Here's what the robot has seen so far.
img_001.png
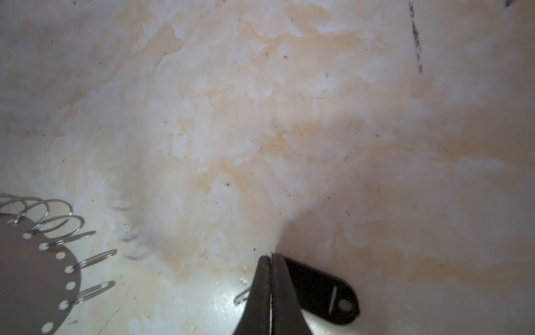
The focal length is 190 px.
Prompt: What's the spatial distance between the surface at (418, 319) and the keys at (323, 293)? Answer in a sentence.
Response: The 3D distance between the surface at (418, 319) and the keys at (323, 293) comes to 0.041 meters.

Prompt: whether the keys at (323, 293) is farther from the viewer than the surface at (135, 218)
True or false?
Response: false

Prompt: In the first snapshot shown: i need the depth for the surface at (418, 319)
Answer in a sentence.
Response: The surface at (418, 319) is at a depth of 0.084 meters.

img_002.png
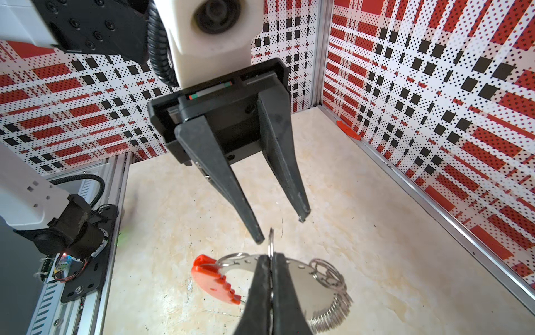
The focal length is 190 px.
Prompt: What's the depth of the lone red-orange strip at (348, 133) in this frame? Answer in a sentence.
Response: The range from the camera to the lone red-orange strip at (348, 133) is 0.663 meters.

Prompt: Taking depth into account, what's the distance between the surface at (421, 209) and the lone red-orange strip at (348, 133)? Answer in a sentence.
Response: Between the surface at (421, 209) and the lone red-orange strip at (348, 133), the distance is 0.307 meters.

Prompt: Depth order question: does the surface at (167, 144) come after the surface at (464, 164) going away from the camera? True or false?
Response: false

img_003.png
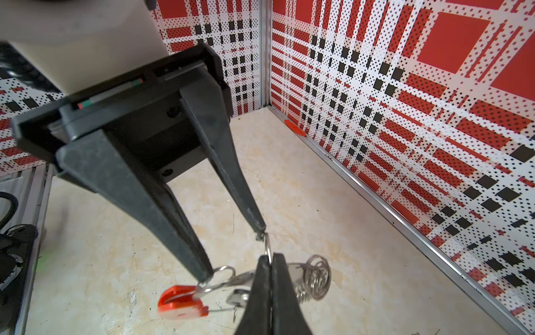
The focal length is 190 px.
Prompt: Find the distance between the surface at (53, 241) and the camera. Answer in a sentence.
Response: The range from the camera to the surface at (53, 241) is 0.411 meters.

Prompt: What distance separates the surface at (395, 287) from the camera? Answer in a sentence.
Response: The surface at (395, 287) sits 0.372 meters from the camera.

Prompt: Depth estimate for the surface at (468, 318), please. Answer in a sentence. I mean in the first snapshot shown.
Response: The camera is separated from the surface at (468, 318) by 0.079 meters.

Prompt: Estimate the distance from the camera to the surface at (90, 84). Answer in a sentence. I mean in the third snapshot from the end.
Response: By my estimate, the surface at (90, 84) is 0.175 meters from the camera.

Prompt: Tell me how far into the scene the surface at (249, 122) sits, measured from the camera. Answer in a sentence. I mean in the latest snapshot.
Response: The distance from the camera to the surface at (249, 122) is 0.724 meters.

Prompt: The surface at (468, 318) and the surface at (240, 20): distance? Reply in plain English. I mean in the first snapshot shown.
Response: Straight-line distance, the surface at (468, 318) to the surface at (240, 20): 0.189 meters.

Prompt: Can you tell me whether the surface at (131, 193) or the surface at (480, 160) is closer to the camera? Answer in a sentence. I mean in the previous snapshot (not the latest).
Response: Of the surface at (131, 193) and the surface at (480, 160), the one in front from the camera's view is the surface at (480, 160).

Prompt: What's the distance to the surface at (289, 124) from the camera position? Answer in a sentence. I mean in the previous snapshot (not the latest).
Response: Along the camera's viewing axis, the surface at (289, 124) is 0.125 meters out.

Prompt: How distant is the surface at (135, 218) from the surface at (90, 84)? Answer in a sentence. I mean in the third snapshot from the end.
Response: The actual distance between the surface at (90, 84) and the surface at (135, 218) is close to 0.130 meters.

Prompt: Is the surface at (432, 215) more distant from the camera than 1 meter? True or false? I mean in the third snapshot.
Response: false

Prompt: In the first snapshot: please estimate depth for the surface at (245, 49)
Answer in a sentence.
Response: The range from the camera to the surface at (245, 49) is 0.123 meters.

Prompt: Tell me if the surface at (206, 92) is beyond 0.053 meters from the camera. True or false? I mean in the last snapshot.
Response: true

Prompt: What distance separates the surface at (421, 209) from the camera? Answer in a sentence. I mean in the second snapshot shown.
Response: By my estimate, the surface at (421, 209) is 0.449 meters from the camera.

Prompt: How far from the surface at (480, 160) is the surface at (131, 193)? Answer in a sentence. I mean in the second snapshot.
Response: The distance from the surface at (131, 193) to the surface at (480, 160) is 0.844 meters.

